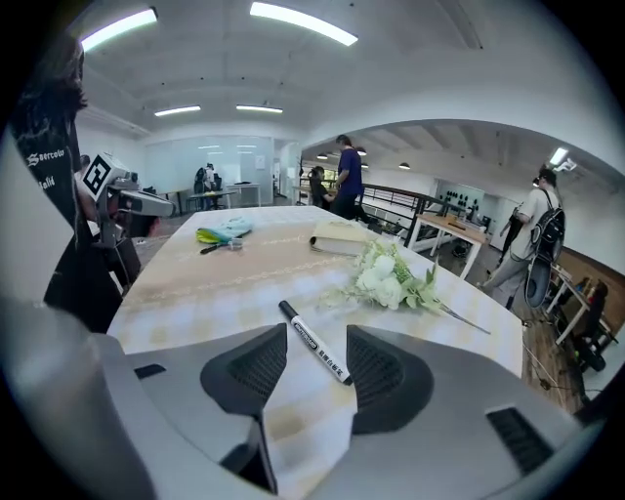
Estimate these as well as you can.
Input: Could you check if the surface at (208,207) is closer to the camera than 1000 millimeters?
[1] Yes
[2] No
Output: 2
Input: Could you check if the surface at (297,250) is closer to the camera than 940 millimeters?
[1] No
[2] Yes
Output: 2
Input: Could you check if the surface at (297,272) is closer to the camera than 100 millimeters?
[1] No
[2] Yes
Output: 1
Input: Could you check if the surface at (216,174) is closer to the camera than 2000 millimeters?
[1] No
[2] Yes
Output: 1
